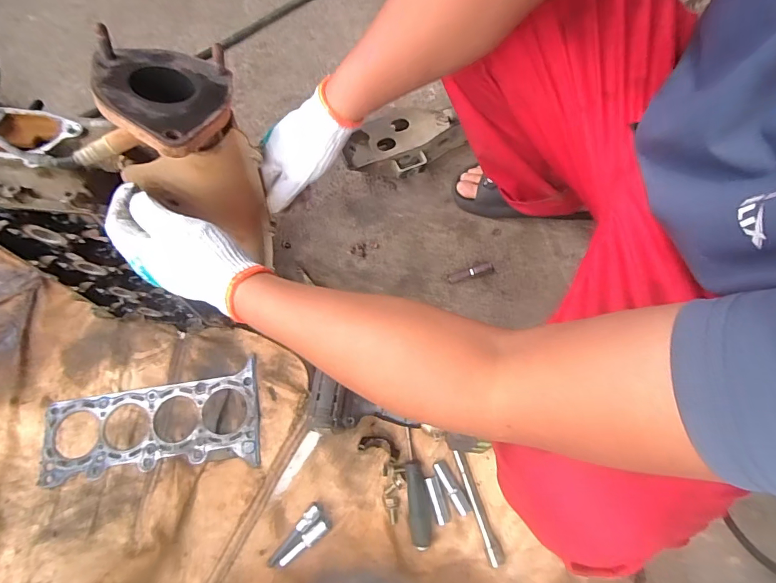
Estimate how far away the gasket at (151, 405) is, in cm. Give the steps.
Edge pixels: (44, 433), (259, 411)
Actual span ~ 33.6 cm
Apparent span = sqrt((259 - 44)**2 + (433 - 411)**2) = 216 px
Focal length ~ 400 px
Distance from the camera = focal length * actual span / apparent span = 400 * 33.6 / 216 = 62.2 cm
